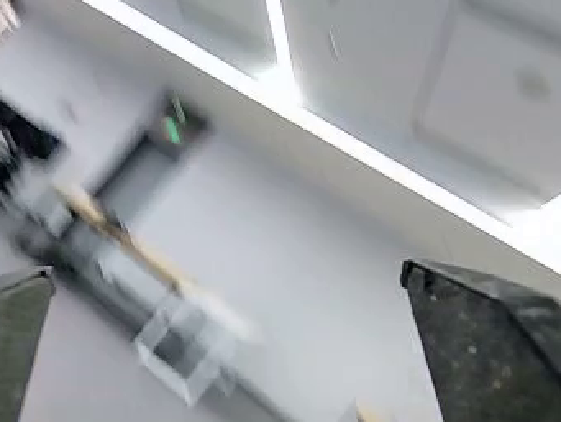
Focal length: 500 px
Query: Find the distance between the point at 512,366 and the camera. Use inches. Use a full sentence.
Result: The distance from the camera to the point at 512,366 is 2.7 inches.
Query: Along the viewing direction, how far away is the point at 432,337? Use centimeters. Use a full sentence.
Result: Looking through the camera, the point at 432,337 is about 9.3 centimeters away.
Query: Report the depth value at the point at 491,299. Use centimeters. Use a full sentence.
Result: Seen from the camera, the point at 491,299 lies at a depth of 7.4 centimeters.
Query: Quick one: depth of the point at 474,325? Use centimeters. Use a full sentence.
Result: The estimated depth of the point at 474,325 from the camera is 7.7 centimeters.
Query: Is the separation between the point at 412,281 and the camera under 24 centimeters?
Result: yes
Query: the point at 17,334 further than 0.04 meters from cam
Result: yes
